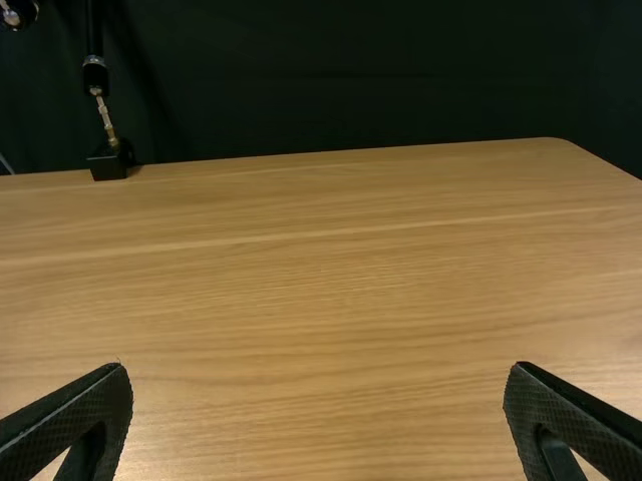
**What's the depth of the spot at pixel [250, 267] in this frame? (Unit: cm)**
37.4 centimeters

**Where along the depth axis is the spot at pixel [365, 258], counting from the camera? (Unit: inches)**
14.9 inches

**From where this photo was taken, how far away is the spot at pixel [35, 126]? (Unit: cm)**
63.3 centimeters

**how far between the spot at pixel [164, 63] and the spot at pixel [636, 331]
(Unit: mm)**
680 millimeters

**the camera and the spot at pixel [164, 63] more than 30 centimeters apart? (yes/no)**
Yes

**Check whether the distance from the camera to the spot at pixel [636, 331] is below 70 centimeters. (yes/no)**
Yes

